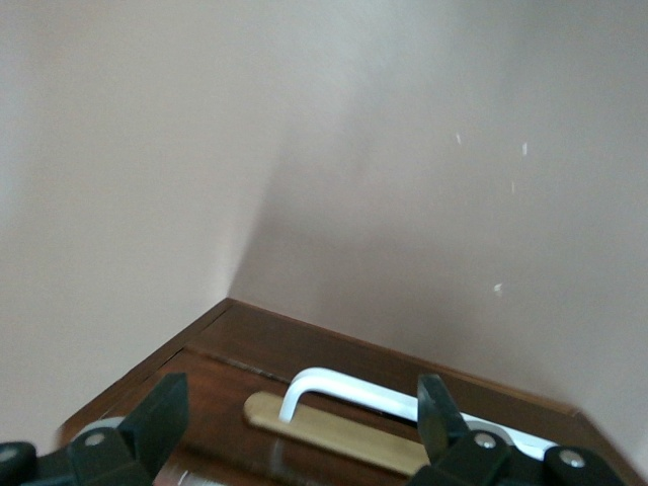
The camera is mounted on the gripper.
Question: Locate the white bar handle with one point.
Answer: 349,389

